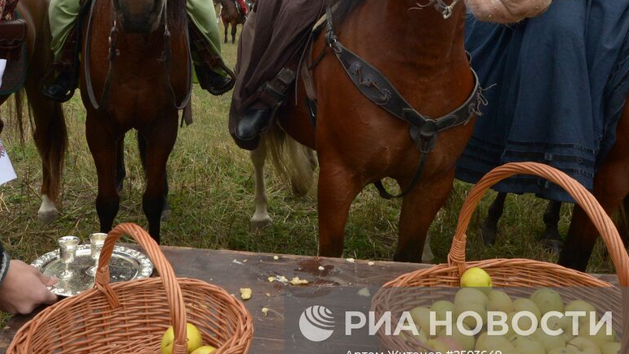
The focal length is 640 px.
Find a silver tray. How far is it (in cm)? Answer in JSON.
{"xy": [84, 262], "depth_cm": 147.4}
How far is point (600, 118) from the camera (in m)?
2.201
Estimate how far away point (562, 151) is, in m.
2.146
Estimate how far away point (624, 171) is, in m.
2.223
